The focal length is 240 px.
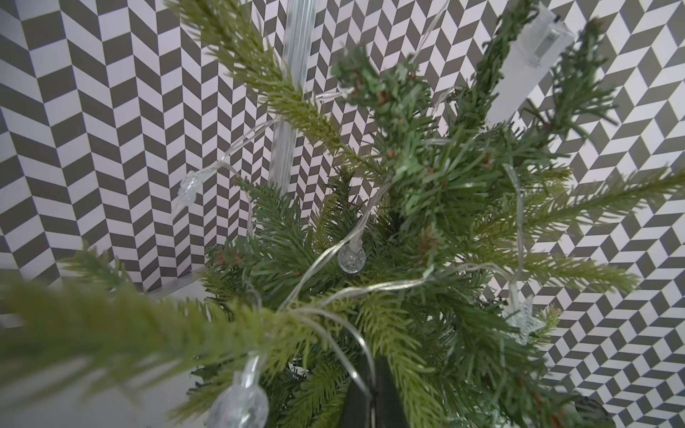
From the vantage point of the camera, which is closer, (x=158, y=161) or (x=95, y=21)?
(x=95, y=21)

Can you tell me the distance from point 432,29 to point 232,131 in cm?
34.4

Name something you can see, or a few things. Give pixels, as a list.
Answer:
- string light [348,259]

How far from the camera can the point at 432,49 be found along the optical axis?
0.37 metres

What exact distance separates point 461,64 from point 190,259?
0.54 m

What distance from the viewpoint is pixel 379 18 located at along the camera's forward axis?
15.31 inches

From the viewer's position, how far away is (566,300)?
41.6 centimetres

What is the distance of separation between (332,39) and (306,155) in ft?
0.69

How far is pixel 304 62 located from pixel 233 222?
1.039ft

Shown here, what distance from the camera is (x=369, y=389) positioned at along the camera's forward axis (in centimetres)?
7.3

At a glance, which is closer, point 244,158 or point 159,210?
point 159,210

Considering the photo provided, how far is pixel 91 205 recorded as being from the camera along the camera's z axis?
0.27 metres

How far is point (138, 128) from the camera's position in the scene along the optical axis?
0.28 m

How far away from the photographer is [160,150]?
31.0 cm

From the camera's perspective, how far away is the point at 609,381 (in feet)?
1.41

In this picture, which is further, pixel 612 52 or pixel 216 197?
pixel 216 197

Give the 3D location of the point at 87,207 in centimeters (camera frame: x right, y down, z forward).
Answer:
(-29.7, -1.1, 27.0)

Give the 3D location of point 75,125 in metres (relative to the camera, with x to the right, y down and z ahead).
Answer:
(-0.270, -0.086, 0.236)
